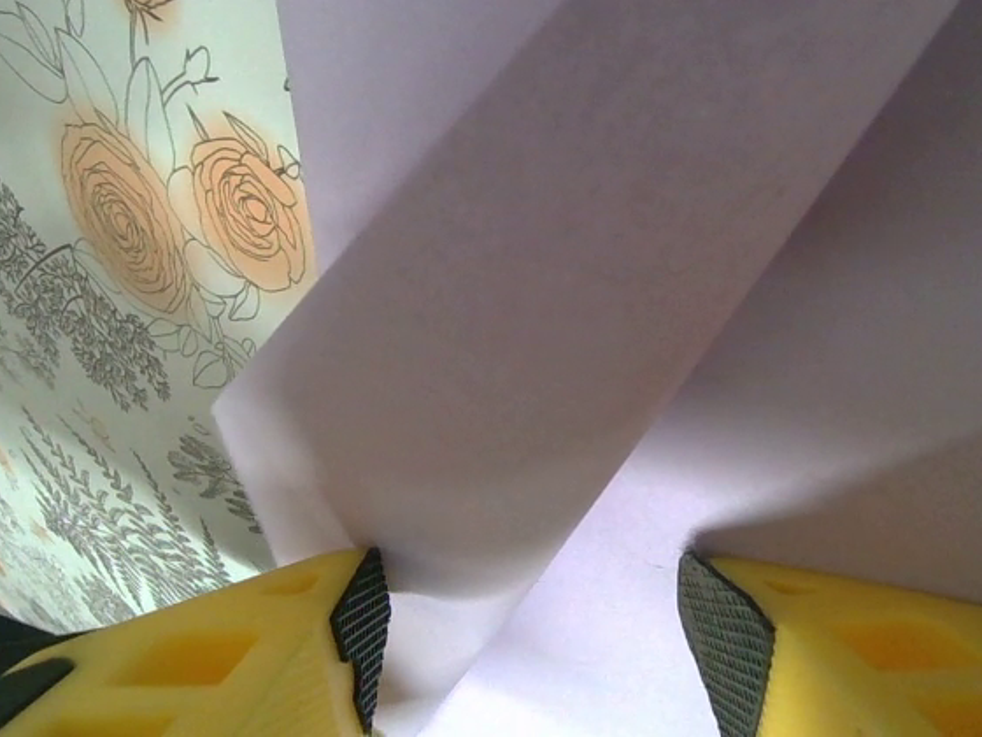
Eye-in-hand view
how to center the jaws on the orange flower at pixel x=114, y=192? left or right, up or down, how much
I need it in centimeters. No need to be exact.

left by 8 and up by 4

How much farther forward along the gripper's pointing direction is the orange flower at pixel x=114, y=192 than the fingertips (centimeters)? No need to be exact.

6

